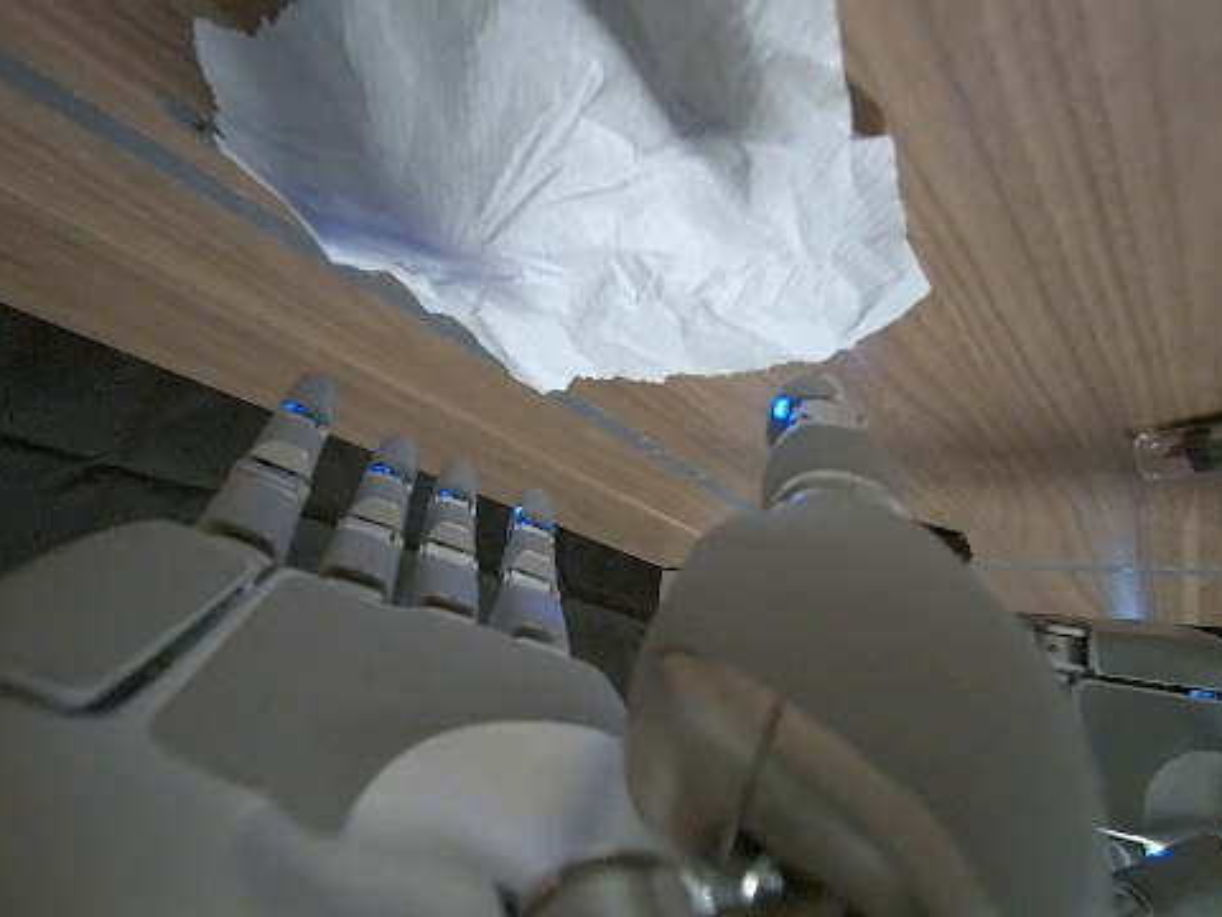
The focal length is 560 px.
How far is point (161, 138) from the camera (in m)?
0.197
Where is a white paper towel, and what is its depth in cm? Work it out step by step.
Position in the image: (589, 161)
Endpoints: (278, 194), (897, 194)
Size in the image = 897 - 278 = 619 px
Physical size ≈ 20.4 cm
Distance = focal length · physical size / size in the image = 560 · 20.4 / 619 = 18.5 cm
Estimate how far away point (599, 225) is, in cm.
19.2
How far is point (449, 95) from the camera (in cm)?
15.9
